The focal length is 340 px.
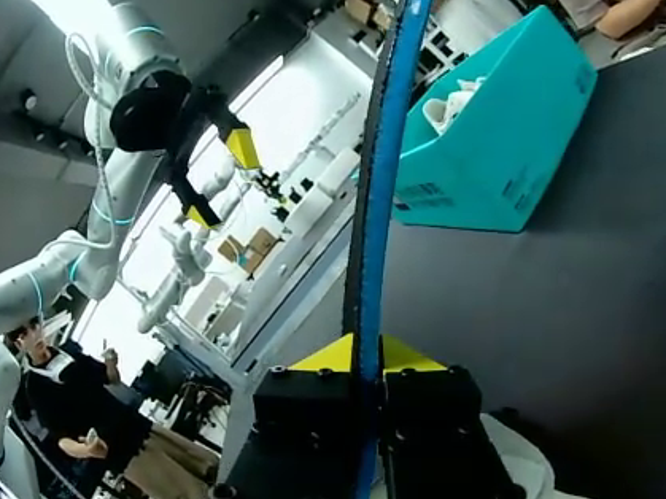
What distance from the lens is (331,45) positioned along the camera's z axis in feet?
14.667

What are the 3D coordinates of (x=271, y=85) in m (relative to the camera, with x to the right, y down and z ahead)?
(-0.983, -2.423, 4.510)

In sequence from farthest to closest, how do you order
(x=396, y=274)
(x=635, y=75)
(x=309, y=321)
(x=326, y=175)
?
(x=326, y=175)
(x=309, y=321)
(x=396, y=274)
(x=635, y=75)

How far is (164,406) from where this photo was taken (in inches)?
166.83

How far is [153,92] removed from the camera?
283mm

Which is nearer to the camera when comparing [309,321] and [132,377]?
[309,321]

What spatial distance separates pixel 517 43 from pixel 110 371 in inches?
78.41

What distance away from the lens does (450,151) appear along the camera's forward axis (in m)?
0.295

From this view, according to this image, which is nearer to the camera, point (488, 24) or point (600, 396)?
point (600, 396)

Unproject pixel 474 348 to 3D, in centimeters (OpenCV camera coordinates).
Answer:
(12.6, 9.4, 27.8)

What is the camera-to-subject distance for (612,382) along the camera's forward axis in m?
0.140

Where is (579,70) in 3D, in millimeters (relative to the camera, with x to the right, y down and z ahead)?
(335, -240, 316)

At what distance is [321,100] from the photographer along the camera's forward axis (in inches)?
181.65

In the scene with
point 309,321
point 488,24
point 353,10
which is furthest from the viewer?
point 353,10

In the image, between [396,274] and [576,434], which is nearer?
[576,434]

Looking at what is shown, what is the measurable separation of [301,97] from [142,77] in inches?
186.67

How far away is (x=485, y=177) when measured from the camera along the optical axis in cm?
30.3

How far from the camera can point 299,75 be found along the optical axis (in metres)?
4.547

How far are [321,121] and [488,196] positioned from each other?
4.700 meters

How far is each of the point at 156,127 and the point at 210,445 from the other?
1.842 meters

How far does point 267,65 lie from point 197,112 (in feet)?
16.105

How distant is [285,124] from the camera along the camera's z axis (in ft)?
15.110

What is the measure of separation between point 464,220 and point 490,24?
1240 mm
